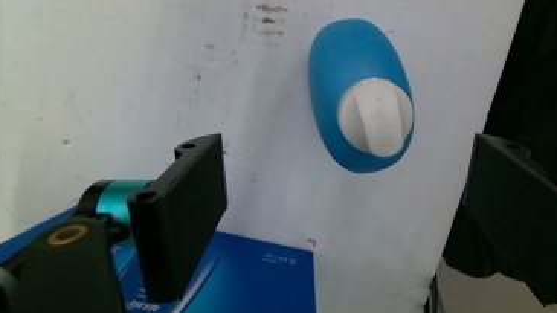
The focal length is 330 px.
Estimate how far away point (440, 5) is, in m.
0.32
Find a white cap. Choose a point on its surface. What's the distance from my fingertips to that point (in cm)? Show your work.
Where the fingertips would meet: pixel (345, 168), depth ≈ 11.4 cm
White cap: pixel (374, 109), depth ≈ 13.9 cm
Forward = object depth - fingertip depth = 13.9 - 11.4 = 2.5 cm
Right of the fingertips ≈ 1.4 cm
Down from the fingertips ≈ -2.3 cm
Straight-line distance = √(forward² + right² + down²) = √(2.5² + 1.4² + (-2.3)²) = 3.7 cm
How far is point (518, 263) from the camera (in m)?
0.08
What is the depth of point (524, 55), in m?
0.37
